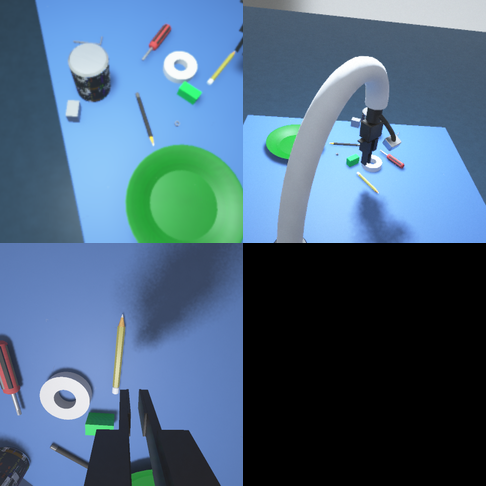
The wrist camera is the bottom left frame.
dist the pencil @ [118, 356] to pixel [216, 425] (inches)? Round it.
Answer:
Roughly 8 inches.
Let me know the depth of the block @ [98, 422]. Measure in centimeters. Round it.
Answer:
That's 22 centimeters.
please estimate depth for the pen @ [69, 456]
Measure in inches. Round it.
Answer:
10 inches.
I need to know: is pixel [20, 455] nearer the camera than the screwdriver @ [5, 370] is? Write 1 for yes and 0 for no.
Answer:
0
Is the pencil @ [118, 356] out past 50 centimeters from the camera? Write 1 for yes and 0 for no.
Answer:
0
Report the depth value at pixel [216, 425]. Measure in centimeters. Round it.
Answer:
That's 25 centimeters.
